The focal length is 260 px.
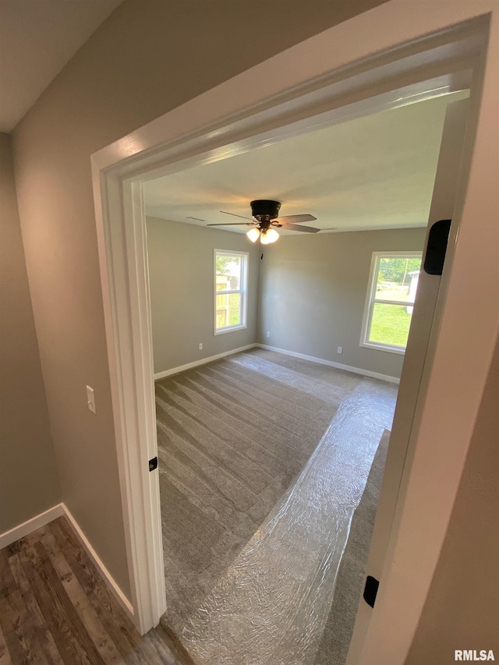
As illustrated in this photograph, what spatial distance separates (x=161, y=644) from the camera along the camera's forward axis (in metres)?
1.23

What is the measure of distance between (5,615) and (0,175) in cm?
226

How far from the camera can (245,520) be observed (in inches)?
73.0

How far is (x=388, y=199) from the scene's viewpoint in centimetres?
231

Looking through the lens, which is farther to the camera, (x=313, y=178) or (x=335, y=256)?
(x=335, y=256)

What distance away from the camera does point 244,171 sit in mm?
1717

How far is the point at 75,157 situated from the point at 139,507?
1430 millimetres

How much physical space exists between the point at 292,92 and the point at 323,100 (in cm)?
6

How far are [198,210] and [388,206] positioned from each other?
6.75ft

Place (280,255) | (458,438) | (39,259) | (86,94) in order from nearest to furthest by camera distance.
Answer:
(458,438) → (86,94) → (39,259) → (280,255)

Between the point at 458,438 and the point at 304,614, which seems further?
the point at 304,614

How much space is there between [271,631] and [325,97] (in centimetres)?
208

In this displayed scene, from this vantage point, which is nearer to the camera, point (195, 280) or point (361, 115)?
point (361, 115)

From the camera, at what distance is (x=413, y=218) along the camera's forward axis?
3143mm

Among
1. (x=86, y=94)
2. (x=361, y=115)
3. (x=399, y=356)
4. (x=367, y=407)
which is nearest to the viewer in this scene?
(x=361, y=115)

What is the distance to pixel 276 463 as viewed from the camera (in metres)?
2.39

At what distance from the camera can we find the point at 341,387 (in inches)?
157

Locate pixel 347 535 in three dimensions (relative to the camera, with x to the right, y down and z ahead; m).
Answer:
(0.68, 1.40, 1.78)

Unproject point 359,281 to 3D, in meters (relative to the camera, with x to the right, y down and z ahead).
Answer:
(1.82, -0.86, 4.29)

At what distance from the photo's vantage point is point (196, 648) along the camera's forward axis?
122 cm

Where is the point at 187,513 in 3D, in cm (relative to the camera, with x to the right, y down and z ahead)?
(-45, 133, 189)

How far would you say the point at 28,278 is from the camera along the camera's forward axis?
151cm

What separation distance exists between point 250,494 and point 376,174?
2.52 m
